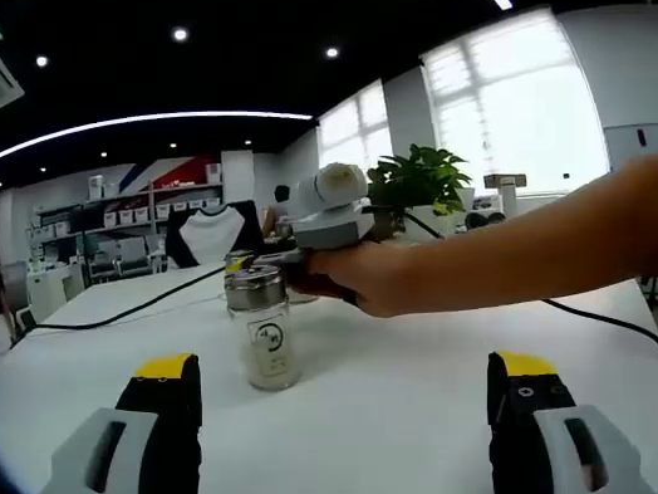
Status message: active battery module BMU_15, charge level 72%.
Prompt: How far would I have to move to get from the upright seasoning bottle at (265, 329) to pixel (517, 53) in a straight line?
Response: I get 2.814 meters.

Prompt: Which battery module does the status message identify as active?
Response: BMU_15

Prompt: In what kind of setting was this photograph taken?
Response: An indoor office or workshop room

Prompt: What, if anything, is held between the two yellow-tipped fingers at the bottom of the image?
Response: The two fingers are open and are not holding anything.

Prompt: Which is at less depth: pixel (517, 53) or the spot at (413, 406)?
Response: The spot at (413, 406) is closer.

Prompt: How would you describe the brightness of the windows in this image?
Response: The windows are very bright and appear overexposed.

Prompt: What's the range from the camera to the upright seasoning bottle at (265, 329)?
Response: Around 0.169 meters.

